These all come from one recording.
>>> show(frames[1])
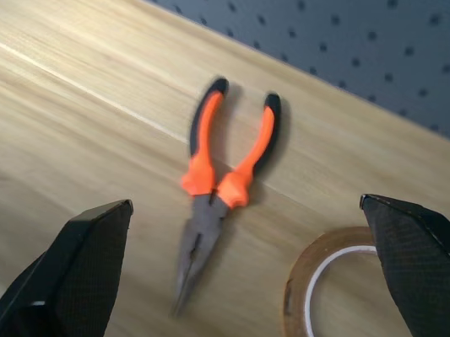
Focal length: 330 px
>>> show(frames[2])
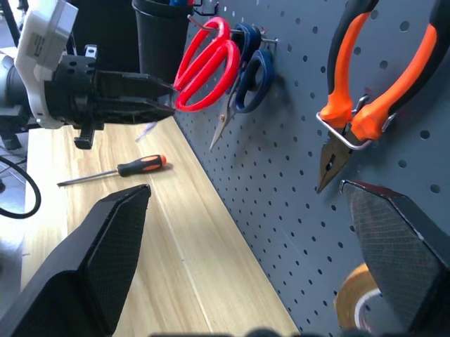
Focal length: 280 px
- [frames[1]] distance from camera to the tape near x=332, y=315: 194 millimetres
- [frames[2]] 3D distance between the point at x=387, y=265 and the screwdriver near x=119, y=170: 455 millimetres
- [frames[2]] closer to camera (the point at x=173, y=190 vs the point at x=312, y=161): the point at x=312, y=161
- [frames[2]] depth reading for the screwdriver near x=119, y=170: 474 millimetres
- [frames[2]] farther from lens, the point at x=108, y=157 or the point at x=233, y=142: the point at x=108, y=157
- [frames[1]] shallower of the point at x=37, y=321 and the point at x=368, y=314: the point at x=37, y=321
